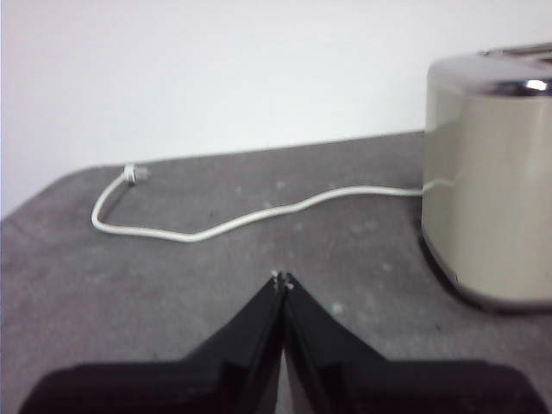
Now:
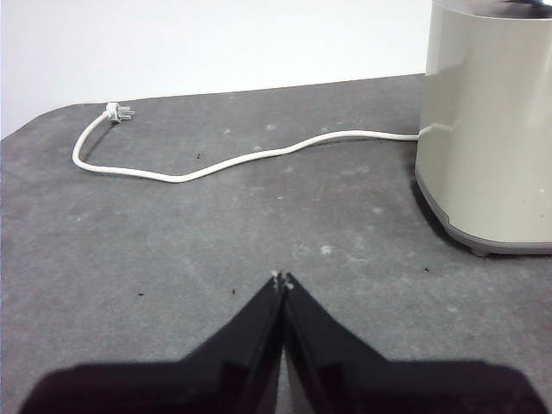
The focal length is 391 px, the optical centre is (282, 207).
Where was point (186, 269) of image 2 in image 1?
[200, 330]
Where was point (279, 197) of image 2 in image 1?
[290, 254]
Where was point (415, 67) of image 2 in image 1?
[416, 122]
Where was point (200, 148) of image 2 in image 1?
[213, 207]
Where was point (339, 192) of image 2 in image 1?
[348, 249]
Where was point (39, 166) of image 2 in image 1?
[59, 228]
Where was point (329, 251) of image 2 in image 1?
[340, 309]
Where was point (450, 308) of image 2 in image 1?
hidden
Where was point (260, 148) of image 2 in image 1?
[270, 205]
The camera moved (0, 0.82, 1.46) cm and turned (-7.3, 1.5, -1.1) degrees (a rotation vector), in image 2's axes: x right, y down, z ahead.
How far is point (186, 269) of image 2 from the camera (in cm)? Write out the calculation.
Same point in image 1: (200, 330)
Lens distortion: small
Without the rotation = (200, 330) rotated by (7.3, -1.5, 1.1) degrees = (190, 276)
Disparity in y = 276 - 269 = 7 px, too small to triangulate
Depth by eye ≈ 32.4 cm
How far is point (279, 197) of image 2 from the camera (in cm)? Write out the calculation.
Same point in image 1: (290, 254)
Lens distortion: small
Without the rotation = (290, 254) rotated by (7.3, -1.5, 1.1) degrees = (279, 204)
Disparity in y = 204 - 197 = 7 px, too small to triangulate
Depth by eye ≈ 40.7 cm
